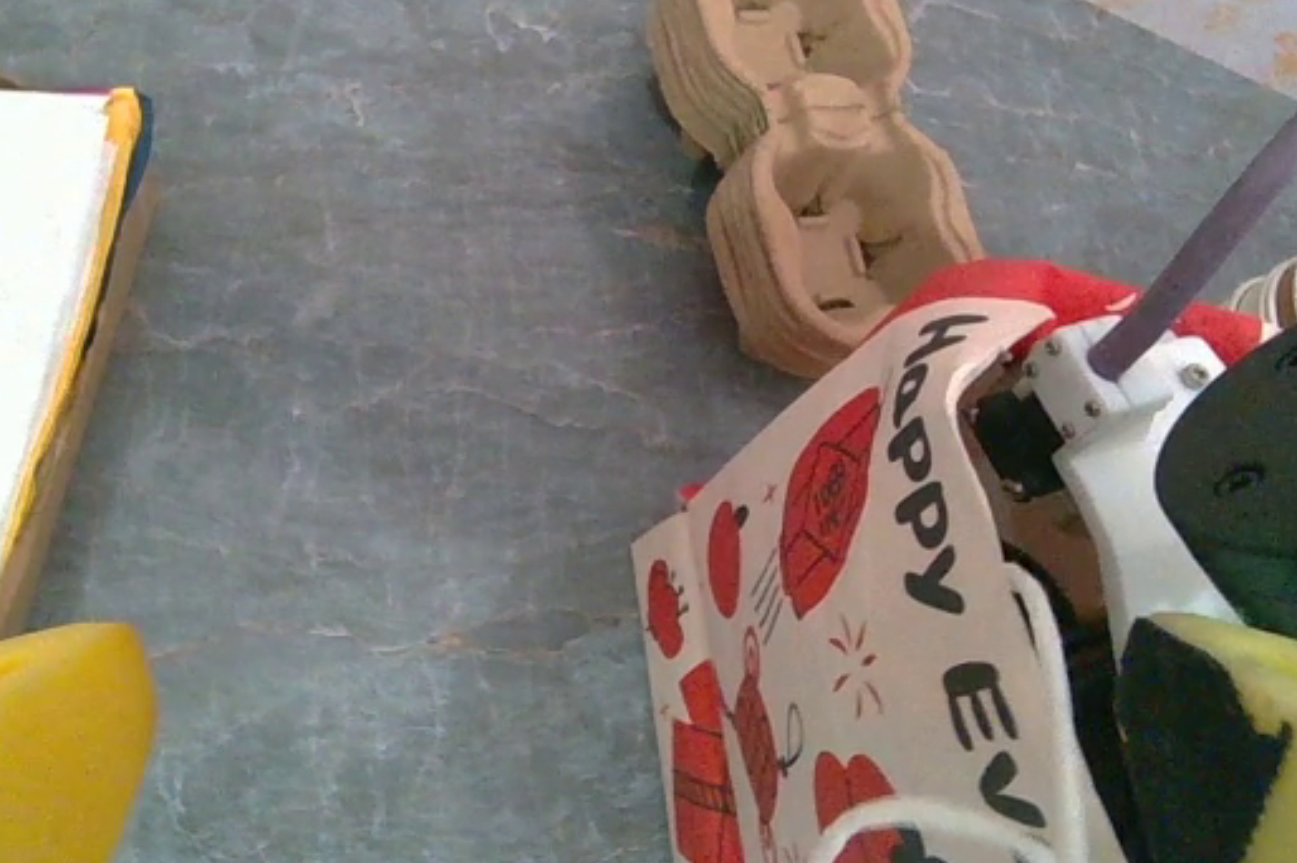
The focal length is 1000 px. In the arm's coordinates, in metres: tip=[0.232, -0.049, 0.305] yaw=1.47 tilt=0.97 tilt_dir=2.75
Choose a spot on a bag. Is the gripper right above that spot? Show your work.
Bag: pixel (844, 490)
Going straight down, the gripper lands at: (319, 757)
Gap right in the image ≈ 0.105 m
Gap up in the image ≈ 0.058 m
Image right, in the arm's axes = (cos(yaw), sin(yaw)) = (cos(1.47), sin(1.47)) = (0.101, 0.995)
Image up, in the arm's axes = (-sin(yaw), cos(yaw)) = (-0.995, 0.101)
Move = gap right × image right + gap up × image up = 0.105 × (0.101, 0.995) + 0.058 × (-0.995, 0.101) = (-0.047, 0.110) m
New position = tip + move = (0.232, -0.049) + (-0.047, 0.110) = (0.185, 0.061) m
Distance to move = √((-0.047)² + 0.110²) = 0.120 m
Lined up (within 0.02 m)? 0.120 ≥ 0.02, so no
